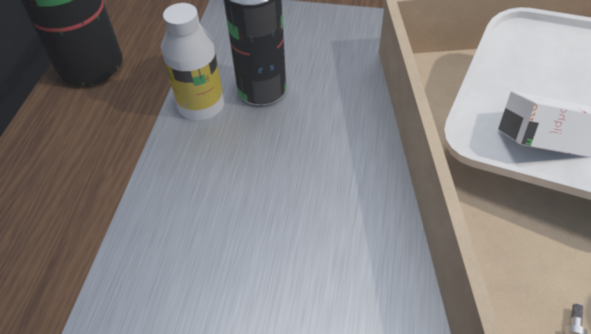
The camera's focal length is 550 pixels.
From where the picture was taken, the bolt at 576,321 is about 41.9 centimeters away.
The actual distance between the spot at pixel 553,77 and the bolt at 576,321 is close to 22.0 centimeters.
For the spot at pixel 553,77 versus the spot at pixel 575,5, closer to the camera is the spot at pixel 553,77.
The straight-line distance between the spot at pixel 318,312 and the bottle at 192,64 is 25.2 centimeters.
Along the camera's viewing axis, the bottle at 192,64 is 51.5 centimeters out.
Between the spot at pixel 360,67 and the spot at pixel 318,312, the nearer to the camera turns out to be the spot at pixel 318,312.
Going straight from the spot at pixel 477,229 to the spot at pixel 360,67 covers 22.9 centimeters.
